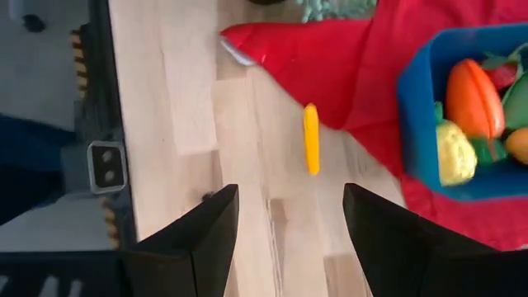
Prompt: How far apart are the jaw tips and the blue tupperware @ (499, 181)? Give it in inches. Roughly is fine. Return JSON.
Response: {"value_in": 8}

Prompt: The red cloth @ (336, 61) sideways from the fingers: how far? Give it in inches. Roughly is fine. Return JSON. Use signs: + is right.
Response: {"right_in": 2}

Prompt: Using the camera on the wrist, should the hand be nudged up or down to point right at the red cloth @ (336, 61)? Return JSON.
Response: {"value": "up"}

